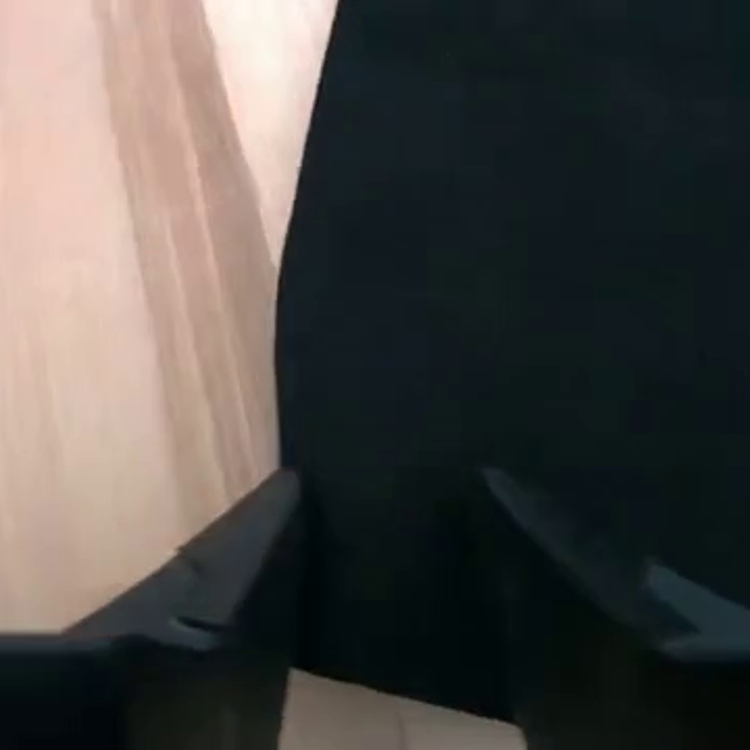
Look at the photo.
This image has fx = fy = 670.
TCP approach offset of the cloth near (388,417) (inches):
0.2
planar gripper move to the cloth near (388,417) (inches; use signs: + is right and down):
(0.0, -0.5)
